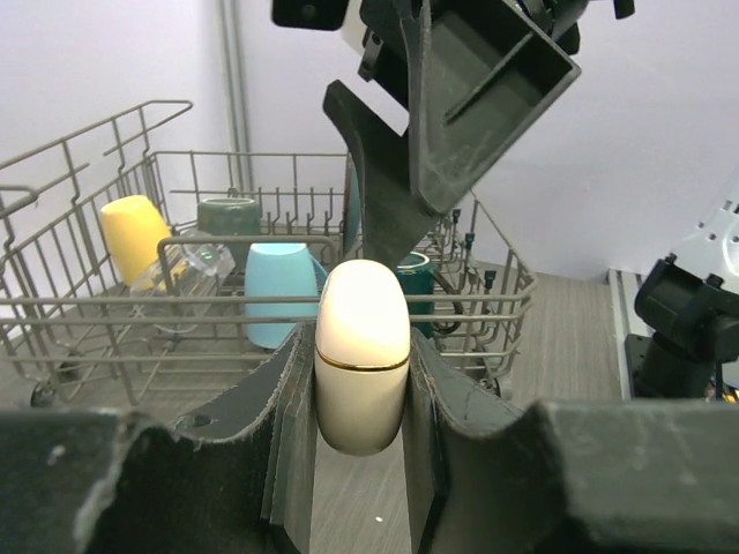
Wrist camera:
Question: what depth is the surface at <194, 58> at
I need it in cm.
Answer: 78.6 cm

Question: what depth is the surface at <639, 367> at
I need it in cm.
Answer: 50.9 cm

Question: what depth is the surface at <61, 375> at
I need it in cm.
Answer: 48.2 cm

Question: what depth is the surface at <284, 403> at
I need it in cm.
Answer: 8.4 cm

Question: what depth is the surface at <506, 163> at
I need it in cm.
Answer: 75.8 cm

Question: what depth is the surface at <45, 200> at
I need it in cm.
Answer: 60.4 cm

